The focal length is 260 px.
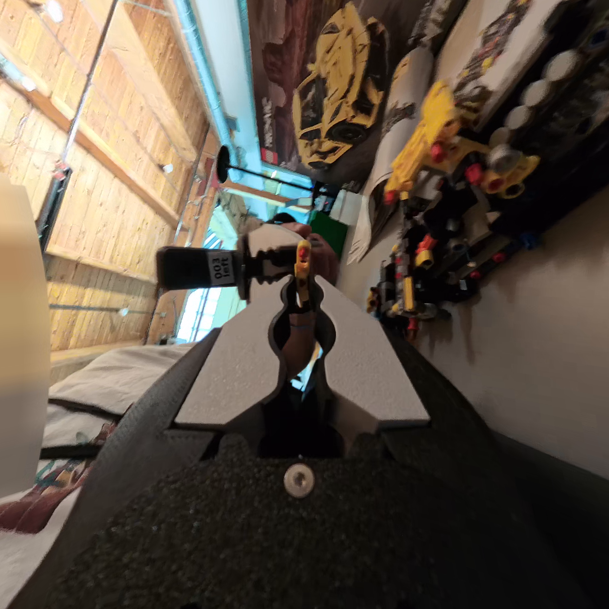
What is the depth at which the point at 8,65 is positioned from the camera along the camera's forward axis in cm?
185.4

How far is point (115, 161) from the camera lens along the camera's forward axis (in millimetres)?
3025

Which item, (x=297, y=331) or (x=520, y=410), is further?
(x=297, y=331)

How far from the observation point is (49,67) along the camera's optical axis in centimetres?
237.3

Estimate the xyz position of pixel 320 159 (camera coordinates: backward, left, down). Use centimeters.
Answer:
(-56.6, -3.5, -32.2)

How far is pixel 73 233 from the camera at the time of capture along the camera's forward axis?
9.936 ft

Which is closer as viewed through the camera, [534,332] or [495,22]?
[534,332]

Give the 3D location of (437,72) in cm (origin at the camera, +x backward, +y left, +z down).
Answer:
(-30.5, -15.9, -27.7)

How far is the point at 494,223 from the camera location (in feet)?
0.392

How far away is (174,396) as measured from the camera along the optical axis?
0.070m

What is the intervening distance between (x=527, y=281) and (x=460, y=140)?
0.238 ft

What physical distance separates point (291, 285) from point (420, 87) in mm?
335

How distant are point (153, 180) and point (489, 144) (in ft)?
17.302

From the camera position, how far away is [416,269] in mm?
165

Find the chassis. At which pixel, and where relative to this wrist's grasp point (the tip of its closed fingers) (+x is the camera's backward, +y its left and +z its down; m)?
(428, 257), offset (-0.003, -0.076, -0.014)

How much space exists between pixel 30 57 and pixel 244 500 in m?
3.867

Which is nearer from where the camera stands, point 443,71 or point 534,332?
point 534,332

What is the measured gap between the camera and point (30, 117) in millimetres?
2310
